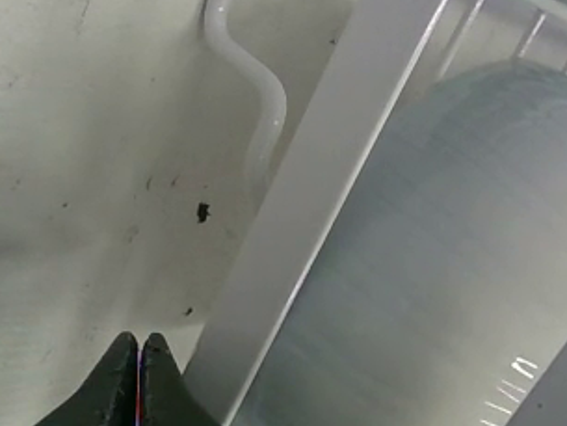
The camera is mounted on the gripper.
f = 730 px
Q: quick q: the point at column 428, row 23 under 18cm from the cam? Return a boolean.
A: True
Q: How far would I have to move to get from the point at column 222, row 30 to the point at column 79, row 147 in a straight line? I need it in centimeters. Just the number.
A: 3.8
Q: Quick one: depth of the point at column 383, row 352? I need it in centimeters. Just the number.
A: 11.6
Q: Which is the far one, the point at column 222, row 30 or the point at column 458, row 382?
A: point at column 222, row 30
